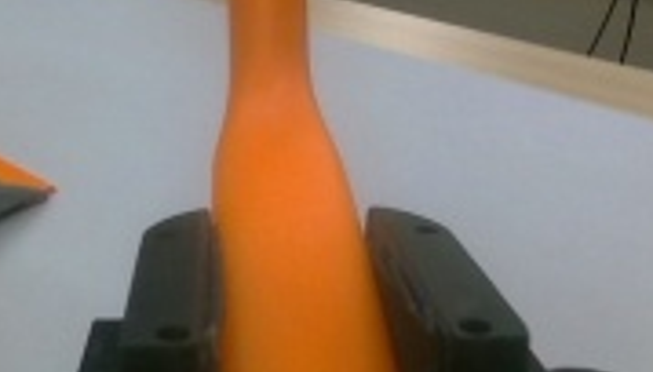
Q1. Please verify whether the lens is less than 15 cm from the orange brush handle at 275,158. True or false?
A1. true

